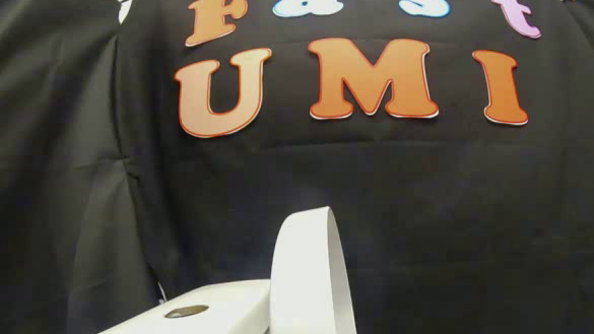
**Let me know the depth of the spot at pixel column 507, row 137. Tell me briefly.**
About 89.3 cm from the camera.

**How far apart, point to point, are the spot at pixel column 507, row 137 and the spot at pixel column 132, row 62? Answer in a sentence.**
My estimate is 130.7 cm.

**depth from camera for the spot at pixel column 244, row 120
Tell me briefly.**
99.8 cm or so.

